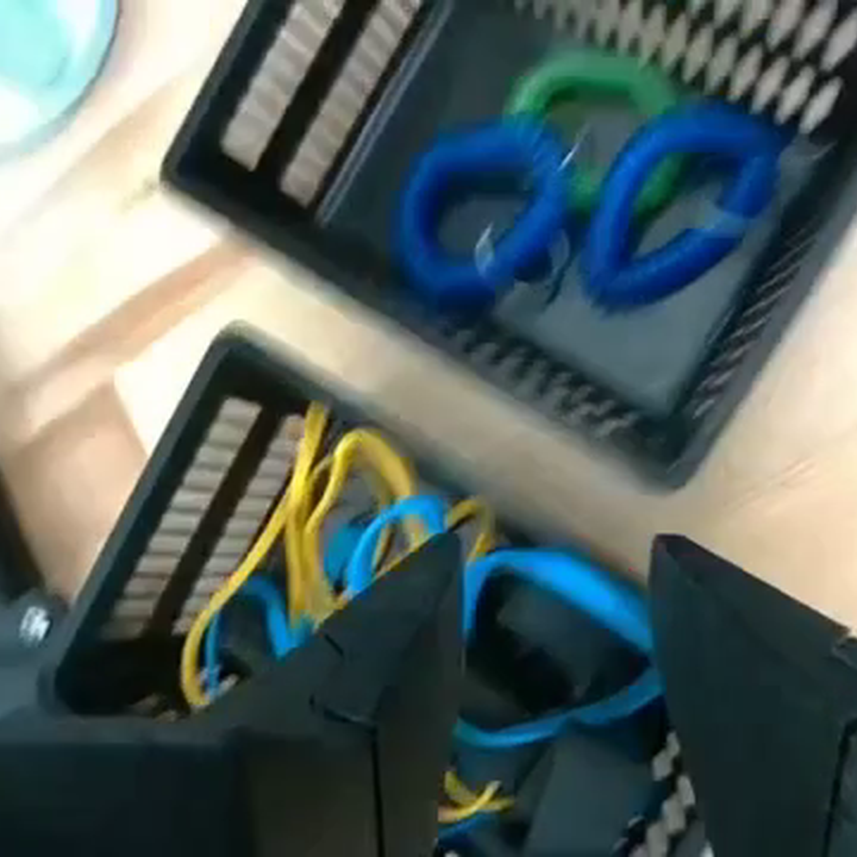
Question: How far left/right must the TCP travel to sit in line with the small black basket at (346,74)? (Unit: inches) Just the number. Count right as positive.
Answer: -2.0

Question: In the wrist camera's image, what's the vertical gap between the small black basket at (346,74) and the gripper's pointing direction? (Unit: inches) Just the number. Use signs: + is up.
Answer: 3.1

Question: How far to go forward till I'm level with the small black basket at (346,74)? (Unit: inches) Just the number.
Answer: 5.9

